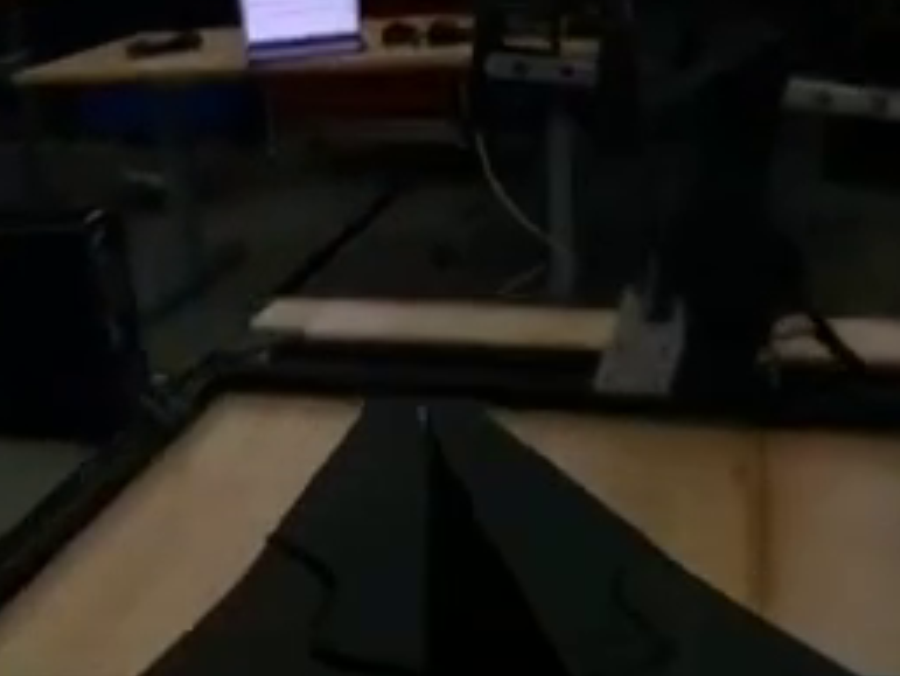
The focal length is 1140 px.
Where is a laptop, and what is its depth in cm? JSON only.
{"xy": [299, 1], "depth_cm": 297.8}
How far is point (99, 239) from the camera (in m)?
2.572
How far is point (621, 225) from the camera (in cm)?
320.3
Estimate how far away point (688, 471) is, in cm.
69.0
